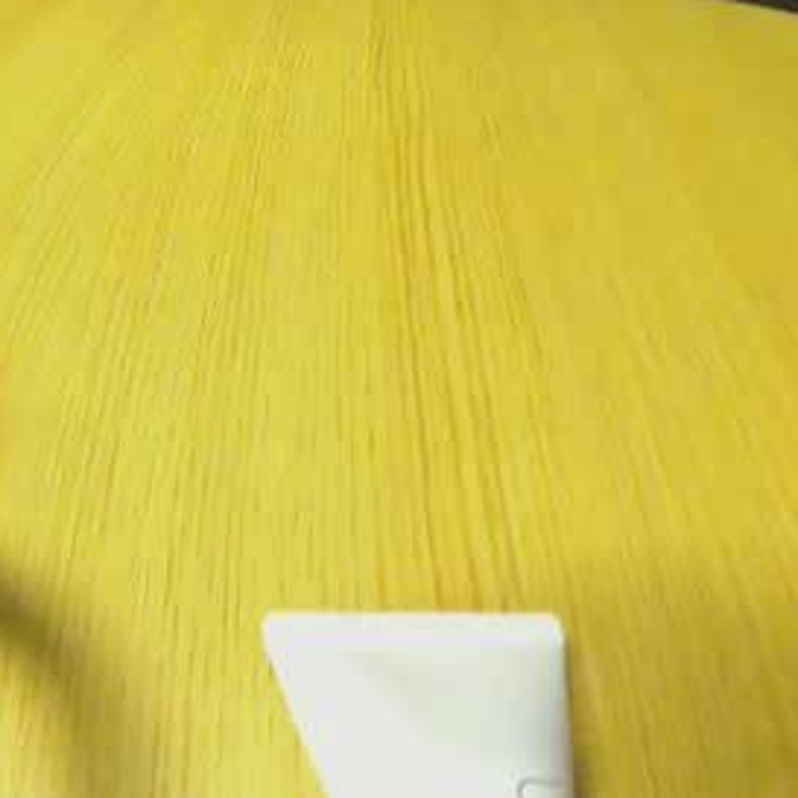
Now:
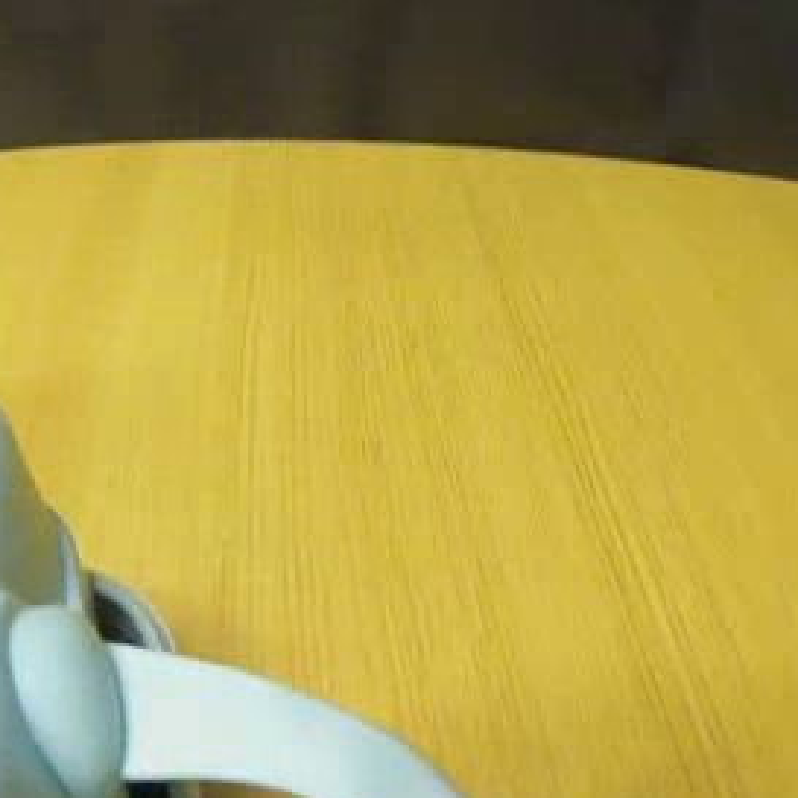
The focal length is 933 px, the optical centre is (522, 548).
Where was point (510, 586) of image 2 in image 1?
[273, 279]
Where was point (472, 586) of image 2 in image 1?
[231, 278]
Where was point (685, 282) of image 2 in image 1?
[593, 67]
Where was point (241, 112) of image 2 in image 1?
out of view
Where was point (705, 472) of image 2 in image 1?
[554, 201]
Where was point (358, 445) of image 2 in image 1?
[166, 172]
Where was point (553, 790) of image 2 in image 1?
[240, 468]
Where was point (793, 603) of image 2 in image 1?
[628, 317]
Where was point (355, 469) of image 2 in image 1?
[154, 189]
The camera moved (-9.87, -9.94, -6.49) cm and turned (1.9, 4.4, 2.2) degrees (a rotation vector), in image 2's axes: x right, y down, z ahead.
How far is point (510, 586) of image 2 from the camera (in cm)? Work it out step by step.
In image 1: (273, 279)
Lens distortion: too large to triangulate
Estimated depth ≈ 33.9 cm
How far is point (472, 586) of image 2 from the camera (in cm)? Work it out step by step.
In image 1: (231, 278)
Lens distortion: too large to triangulate
Estimated depth ≈ 33.6 cm
